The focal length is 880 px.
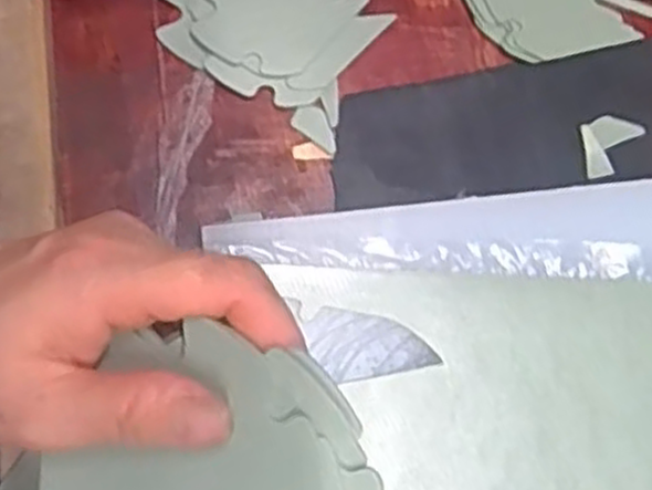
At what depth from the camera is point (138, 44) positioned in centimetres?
43.9

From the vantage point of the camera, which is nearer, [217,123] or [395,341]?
[395,341]

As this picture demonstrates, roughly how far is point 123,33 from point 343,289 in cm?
17.6

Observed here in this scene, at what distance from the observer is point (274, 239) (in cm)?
38.3

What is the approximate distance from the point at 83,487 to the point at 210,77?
241 millimetres

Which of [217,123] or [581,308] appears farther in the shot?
[217,123]

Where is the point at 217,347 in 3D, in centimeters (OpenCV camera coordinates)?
(-3.0, 2.8, 23.8)

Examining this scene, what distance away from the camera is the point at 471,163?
447 mm

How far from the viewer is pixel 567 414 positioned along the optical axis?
38.5 cm

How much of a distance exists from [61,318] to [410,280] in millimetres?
194

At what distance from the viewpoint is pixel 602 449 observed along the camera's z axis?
38.3cm

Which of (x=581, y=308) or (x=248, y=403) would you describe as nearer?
(x=248, y=403)

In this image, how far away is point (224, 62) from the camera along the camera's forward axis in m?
0.43

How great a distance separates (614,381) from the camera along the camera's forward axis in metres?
0.39

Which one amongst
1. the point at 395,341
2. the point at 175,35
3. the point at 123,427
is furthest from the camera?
the point at 175,35

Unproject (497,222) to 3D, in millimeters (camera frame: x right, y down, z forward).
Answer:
(76, -10, 396)

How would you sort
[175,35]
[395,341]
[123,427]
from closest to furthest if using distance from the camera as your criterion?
1. [123,427]
2. [395,341]
3. [175,35]

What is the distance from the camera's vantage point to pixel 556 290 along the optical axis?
395 millimetres

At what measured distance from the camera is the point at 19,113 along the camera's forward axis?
0.41m

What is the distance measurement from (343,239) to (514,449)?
11.6cm

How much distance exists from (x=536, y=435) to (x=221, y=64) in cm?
22.9

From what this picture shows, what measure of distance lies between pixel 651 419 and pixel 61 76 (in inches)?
12.57

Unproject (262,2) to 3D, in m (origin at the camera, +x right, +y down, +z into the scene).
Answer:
(-0.032, -0.121, 0.437)
